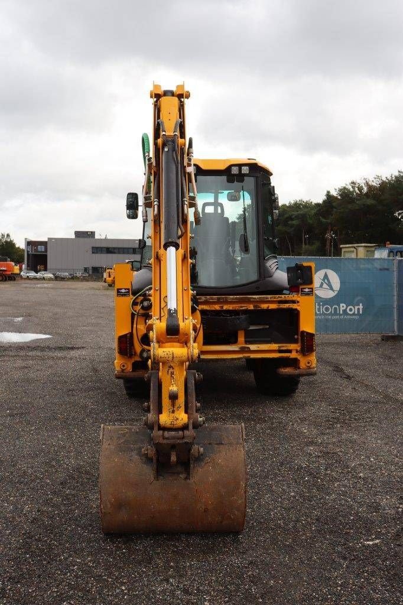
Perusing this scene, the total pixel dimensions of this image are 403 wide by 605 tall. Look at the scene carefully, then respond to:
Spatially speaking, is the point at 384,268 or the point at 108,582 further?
the point at 384,268

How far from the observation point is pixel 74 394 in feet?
23.0

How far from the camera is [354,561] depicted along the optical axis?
307 centimetres

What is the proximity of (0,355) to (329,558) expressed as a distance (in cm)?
833

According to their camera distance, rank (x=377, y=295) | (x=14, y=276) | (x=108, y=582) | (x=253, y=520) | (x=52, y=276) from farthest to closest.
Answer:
(x=52, y=276) > (x=14, y=276) > (x=377, y=295) > (x=253, y=520) > (x=108, y=582)

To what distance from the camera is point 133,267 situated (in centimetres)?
734

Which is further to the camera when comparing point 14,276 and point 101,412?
point 14,276

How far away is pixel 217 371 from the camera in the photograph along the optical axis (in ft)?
28.3

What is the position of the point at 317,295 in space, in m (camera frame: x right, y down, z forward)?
(2.56, -0.16, 11.66)

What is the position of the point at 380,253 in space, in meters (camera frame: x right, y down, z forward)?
(8.62, -2.35, 25.55)

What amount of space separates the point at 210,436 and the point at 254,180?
157 inches

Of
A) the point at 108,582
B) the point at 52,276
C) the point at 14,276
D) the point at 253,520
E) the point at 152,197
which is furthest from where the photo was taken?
the point at 52,276

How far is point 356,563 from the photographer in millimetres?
3051

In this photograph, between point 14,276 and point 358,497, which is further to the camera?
point 14,276

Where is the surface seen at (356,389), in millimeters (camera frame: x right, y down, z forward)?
(2162, 1211, 7410)

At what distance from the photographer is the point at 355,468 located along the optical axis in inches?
175

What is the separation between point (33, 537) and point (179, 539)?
0.92m

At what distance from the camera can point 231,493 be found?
10.4 feet

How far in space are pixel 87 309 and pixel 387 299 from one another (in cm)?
1257

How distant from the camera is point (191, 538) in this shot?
329 cm

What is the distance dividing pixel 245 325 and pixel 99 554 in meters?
3.35

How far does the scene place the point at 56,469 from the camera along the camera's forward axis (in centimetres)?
439

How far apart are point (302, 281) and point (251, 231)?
927 mm
